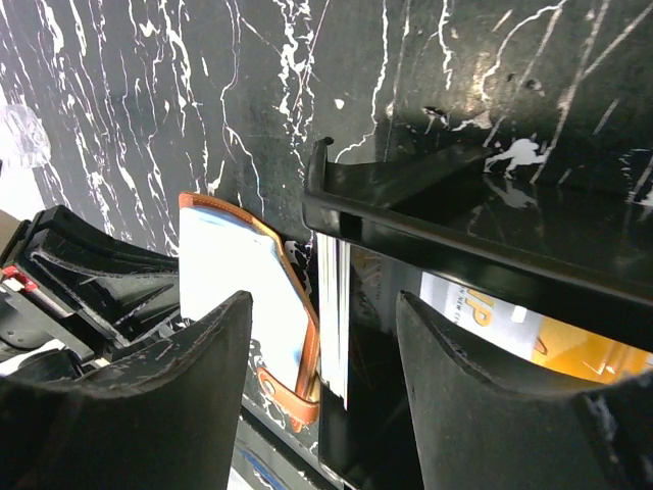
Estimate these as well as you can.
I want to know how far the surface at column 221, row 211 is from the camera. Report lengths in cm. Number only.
26.4
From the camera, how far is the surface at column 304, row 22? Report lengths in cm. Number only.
17.7
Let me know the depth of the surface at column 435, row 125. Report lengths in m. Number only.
0.156
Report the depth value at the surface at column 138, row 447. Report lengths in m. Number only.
0.060
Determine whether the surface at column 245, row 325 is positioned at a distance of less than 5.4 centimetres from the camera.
No
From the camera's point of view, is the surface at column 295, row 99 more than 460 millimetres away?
No
